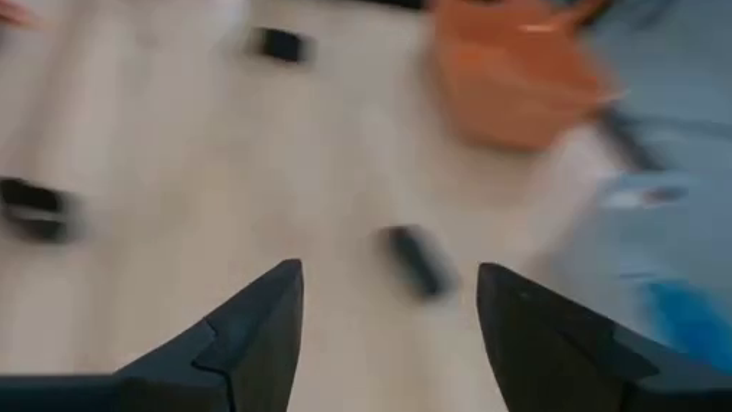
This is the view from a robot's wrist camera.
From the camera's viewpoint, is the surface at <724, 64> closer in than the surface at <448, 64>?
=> no
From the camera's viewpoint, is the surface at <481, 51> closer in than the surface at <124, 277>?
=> no
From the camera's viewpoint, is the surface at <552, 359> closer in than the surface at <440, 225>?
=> yes
